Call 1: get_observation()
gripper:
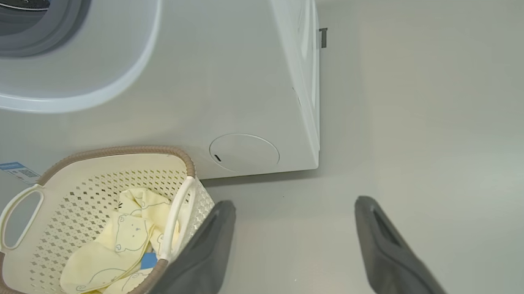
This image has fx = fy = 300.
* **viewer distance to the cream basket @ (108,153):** 501 millimetres
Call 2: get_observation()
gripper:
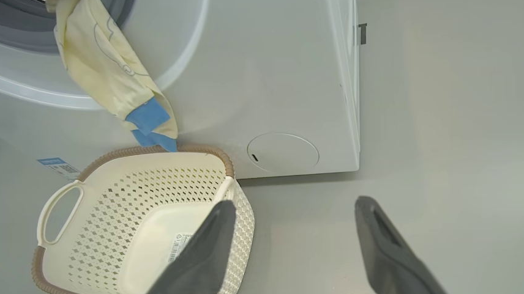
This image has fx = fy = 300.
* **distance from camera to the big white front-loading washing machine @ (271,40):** 299 millimetres
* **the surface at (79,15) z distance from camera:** 339 millimetres
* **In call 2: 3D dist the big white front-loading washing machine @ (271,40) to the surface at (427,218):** 320 millimetres
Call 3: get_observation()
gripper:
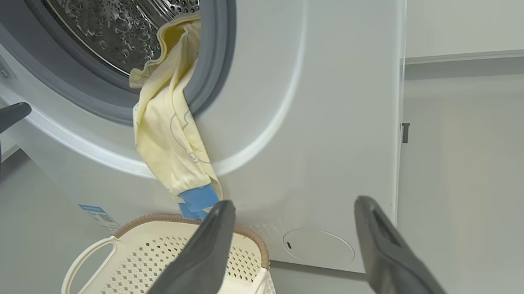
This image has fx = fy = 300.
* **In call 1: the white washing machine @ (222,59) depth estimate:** 335 millimetres
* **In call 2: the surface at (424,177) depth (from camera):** 440 millimetres
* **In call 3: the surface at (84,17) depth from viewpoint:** 473 millimetres
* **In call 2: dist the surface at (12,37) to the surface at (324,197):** 459 millimetres
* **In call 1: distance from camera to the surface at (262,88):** 362 millimetres
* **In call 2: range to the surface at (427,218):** 401 millimetres
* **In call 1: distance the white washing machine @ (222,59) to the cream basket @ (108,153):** 279 millimetres
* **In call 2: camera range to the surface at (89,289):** 467 millimetres
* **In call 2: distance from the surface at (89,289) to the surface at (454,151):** 602 millimetres
